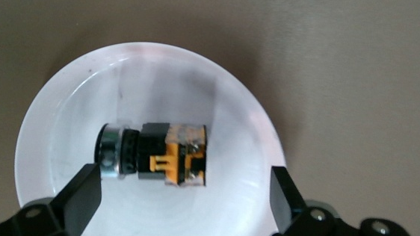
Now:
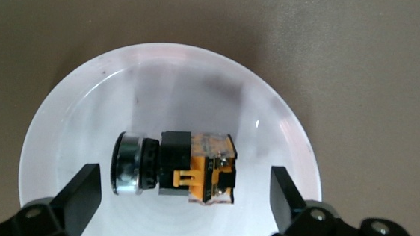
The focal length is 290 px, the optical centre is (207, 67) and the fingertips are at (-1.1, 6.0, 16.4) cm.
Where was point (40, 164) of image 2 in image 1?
[34, 156]
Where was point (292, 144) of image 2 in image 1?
[261, 133]
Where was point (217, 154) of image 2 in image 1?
[189, 142]
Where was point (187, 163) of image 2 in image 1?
[163, 149]
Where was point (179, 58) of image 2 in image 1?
[158, 56]
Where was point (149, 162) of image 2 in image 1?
[128, 149]
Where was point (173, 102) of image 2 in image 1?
[154, 97]
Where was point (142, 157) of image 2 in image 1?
[122, 145]
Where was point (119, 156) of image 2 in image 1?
[101, 145]
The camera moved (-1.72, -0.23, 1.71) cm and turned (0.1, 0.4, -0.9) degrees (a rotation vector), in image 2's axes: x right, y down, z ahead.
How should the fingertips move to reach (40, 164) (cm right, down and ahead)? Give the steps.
Same point in image 1: (34, 156)
Lens distortion: small
With the camera's turn undone = (34, 156) rotated by (-0.1, -0.4, 0.9) degrees = (30, 154)
Parallax in x = 30 - 40 = -10 px
Pixels from centre = 30 - 207 = -177 px
Depth = (focal length * move right - pixels from centre * move ahead) / parallax = (290 * (-1.72) - (-177) * 1.71) / (-10) = (-498.8 - (-302.67)) / (-10) = -196.13 / (-10) = 19.6 cm
Right of the camera = (x - centre x) * depth / focal length = (40 - 207) * 19.6 / 290 = -11.3 cm
Down from the camera = (y - centre y) * depth / focal length = (164 - 67) * 19.6 / 290 = 6.6 cm
From the fingertips = (right, down, depth) - fingertips = (-11.3, 6.6, 19.6) - (-1.1, 6.0, 16.4) = (-10.2, 0.6, 3.2) cm
If I closed now, would that point be between the fingertips? no
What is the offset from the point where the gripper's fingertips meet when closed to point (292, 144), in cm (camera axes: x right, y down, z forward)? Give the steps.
Same point in image 1: (261, 133)
Lens distortion: small
With the camera's turn undone = (261, 133) rotated by (-0.1, -0.4, 0.9) degrees = (258, 134)
Parallax in x = 258 - 292 = -34 px
Pixels from centre = 258 - 207 = 51 px
Depth = (focal length * move right - pixels from centre * move ahead) / parallax = (290 * (-1.72) - 51 * 1.71) / (-34) = (-498.8 - 87.21) / (-34) = -586.01 / (-34) = 17.2 cm
Right of the camera = (x - centre x) * depth / focal length = (292 - 207) * 17.2 / 290 = 5.0 cm
Down from the camera = (y - centre y) * depth / focal length = (144 - 67) * 17.2 / 290 = 4.6 cm
From the fingertips = (right, down, depth) - fingertips = (5.0, 4.6, 17.2) - (-1.1, 6.0, 16.4) = (6.1, -1.4, 0.8) cm
If I closed now, would that point be between the fingertips? no
